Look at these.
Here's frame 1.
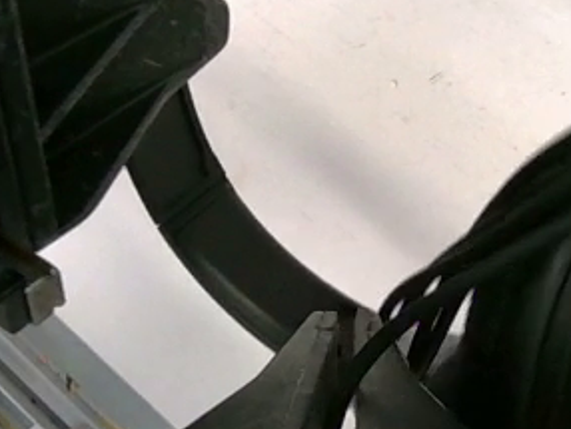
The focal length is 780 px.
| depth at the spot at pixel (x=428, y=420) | 9.2 cm. |
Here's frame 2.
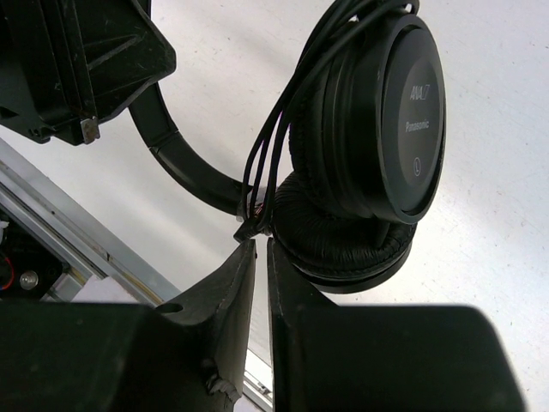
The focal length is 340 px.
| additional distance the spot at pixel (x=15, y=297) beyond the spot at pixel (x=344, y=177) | 23.4 cm. |
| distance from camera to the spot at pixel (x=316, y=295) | 8.6 cm. |
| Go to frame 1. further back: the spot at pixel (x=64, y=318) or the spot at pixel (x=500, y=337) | The spot at pixel (x=64, y=318). |
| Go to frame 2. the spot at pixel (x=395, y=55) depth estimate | 11.2 cm. |
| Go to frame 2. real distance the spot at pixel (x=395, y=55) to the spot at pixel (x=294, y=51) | 32.4 cm. |
